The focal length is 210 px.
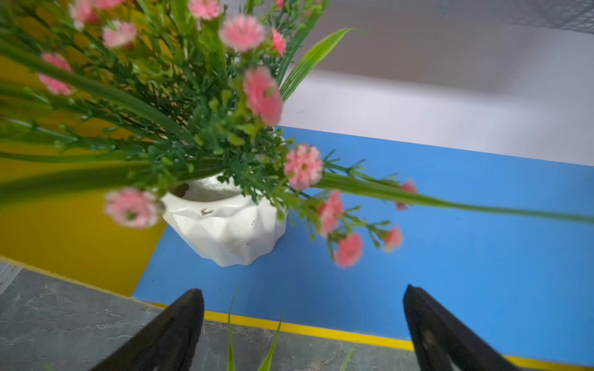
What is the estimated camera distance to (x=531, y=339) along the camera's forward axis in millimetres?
154

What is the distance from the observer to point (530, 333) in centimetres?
15.6

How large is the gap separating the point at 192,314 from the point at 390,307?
143 millimetres

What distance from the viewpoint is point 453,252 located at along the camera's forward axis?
188 mm

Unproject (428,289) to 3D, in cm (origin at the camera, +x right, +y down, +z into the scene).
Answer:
(10.5, 8.2, 16.9)

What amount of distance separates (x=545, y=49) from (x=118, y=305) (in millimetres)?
720

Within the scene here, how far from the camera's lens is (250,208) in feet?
0.404

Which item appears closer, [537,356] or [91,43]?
[91,43]

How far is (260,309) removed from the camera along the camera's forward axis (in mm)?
156

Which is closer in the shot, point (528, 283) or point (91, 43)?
point (91, 43)

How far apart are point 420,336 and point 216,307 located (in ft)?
0.444

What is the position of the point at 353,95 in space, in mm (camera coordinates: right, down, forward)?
(108, -166, 422)

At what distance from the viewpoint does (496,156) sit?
260 mm

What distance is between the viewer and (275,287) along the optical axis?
165 mm

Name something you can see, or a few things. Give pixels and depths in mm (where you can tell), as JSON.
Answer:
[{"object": "pink blossoms", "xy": [261, 95]}, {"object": "pink plant", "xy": [208, 128]}, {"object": "white faceted pot", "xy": [224, 231], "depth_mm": 127}]

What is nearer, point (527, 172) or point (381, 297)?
point (381, 297)

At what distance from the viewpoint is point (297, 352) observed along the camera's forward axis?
25.7 cm

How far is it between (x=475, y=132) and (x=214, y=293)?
57.0 centimetres
